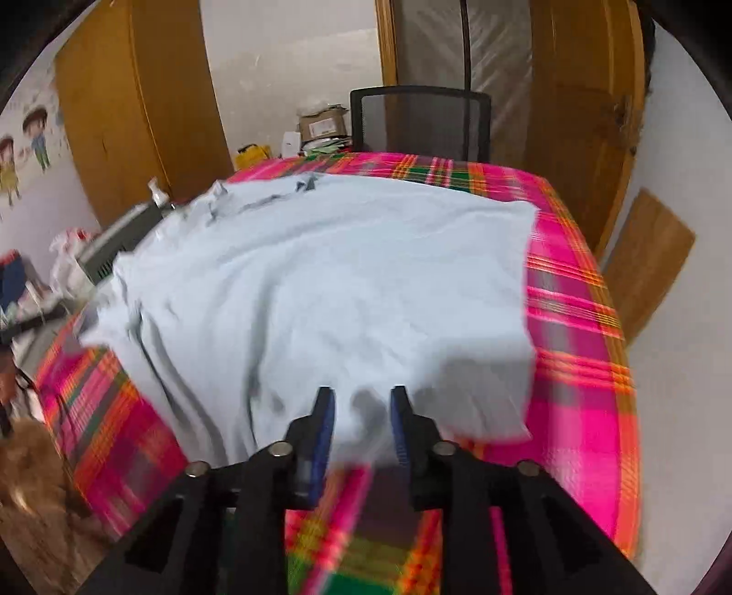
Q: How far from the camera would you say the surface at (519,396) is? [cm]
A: 17 centimetres.
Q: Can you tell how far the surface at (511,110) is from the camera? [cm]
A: 112 centimetres.
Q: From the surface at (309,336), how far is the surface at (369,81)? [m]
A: 1.39 metres.
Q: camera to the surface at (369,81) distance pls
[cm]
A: 99 centimetres.
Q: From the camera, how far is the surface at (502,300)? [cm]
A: 23 centimetres.
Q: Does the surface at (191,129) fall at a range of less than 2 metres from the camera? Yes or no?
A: Yes.
